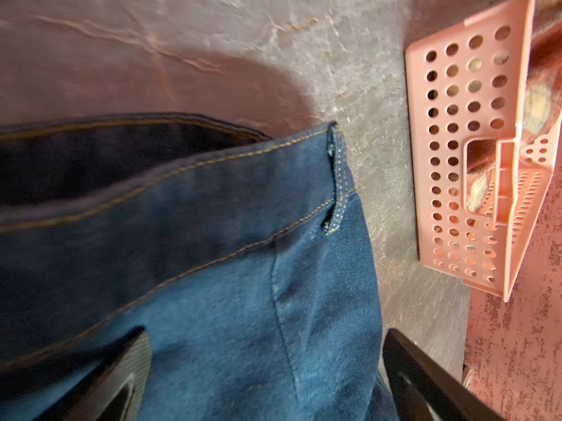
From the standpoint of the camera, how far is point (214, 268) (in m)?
0.108

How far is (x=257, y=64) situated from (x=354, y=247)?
0.433ft

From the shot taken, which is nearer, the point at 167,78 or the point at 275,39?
the point at 167,78

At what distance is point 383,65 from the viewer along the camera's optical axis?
0.691 feet

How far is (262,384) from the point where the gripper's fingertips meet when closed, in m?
0.055

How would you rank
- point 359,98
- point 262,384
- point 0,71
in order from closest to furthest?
1. point 0,71
2. point 262,384
3. point 359,98

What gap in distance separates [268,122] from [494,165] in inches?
8.05

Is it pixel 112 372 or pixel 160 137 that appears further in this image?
pixel 160 137

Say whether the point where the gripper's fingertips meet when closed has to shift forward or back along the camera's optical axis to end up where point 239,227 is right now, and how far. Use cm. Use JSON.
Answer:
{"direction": "forward", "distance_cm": 1.8}

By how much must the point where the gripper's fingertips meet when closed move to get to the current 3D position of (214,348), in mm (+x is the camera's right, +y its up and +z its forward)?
(-26, -12, 18)

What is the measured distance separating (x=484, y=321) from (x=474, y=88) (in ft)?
1.931

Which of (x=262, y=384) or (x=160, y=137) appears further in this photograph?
(x=262, y=384)

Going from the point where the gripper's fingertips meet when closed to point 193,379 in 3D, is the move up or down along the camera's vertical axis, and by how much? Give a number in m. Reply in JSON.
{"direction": "down", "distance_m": 0.022}

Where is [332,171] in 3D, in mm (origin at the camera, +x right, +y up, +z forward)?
(31, 23, 148)

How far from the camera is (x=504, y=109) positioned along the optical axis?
19.2 centimetres

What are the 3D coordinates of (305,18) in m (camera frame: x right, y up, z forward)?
(0.015, 0.112, 0.148)

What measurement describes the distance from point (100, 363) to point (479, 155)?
0.957ft

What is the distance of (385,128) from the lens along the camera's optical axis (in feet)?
0.736

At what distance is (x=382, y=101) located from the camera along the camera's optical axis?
0.215m

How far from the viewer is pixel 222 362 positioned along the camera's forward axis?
0.115 metres

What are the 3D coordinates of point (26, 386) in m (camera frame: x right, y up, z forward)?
(-0.077, -0.050, 0.067)

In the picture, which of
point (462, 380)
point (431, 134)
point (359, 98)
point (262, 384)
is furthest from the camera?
point (462, 380)

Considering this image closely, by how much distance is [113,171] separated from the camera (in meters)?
0.088

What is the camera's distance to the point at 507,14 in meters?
0.170

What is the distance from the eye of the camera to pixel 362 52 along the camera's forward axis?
0.189 m

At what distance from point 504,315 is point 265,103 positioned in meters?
0.696

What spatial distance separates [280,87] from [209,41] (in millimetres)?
46
